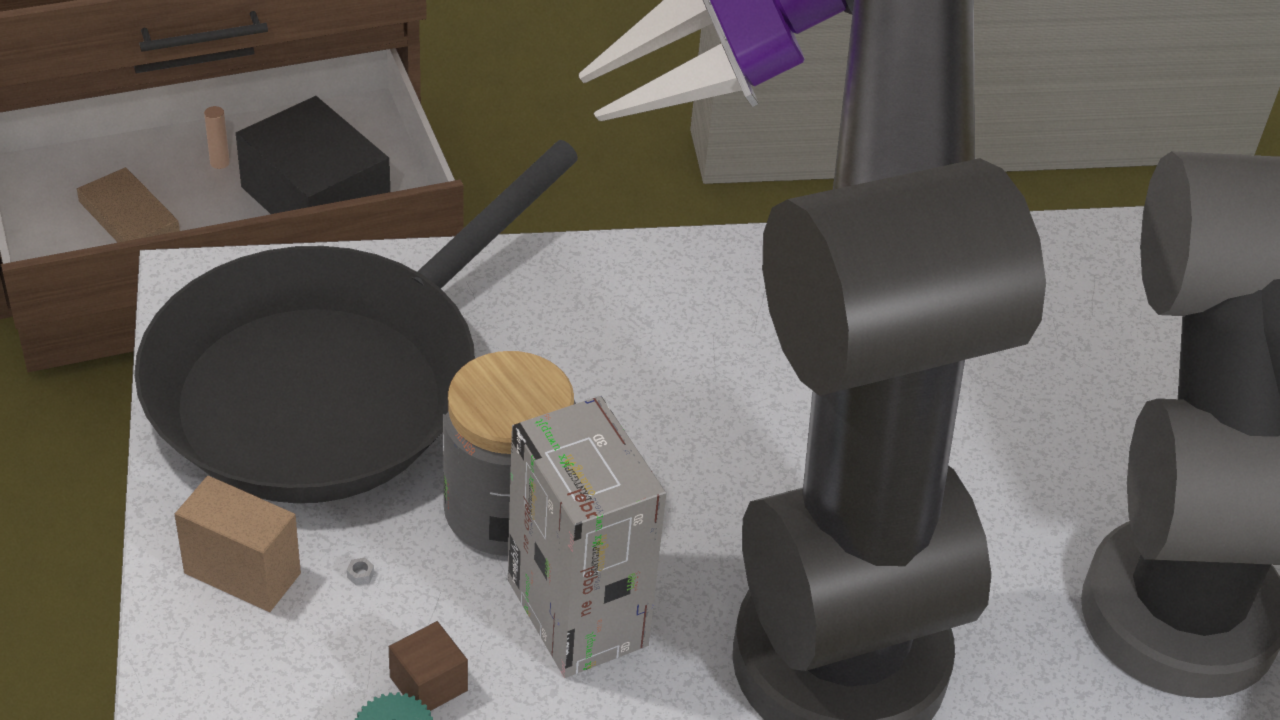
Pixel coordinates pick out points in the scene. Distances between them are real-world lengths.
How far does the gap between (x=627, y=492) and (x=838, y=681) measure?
0.19 meters

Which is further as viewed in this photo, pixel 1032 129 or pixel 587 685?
pixel 1032 129

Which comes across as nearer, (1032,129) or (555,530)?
(555,530)

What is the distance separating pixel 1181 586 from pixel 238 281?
71.1 centimetres

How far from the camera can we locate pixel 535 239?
157.6 cm

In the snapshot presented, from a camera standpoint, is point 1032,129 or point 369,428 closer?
point 369,428

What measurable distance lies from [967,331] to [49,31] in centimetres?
149.1

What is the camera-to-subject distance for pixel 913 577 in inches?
46.42

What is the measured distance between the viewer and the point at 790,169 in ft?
9.67

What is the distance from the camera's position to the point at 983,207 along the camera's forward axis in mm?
1051

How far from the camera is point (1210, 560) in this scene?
4.032ft

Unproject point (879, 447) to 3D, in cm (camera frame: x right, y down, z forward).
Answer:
(13.5, 4.9, 111.3)

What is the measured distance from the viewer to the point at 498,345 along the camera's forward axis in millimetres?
1490

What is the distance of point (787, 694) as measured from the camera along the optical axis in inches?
48.97

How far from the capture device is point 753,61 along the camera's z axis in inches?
58.57

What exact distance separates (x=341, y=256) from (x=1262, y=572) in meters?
0.70

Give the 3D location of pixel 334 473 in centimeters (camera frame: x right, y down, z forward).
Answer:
(-21.5, 8.0, 138.7)
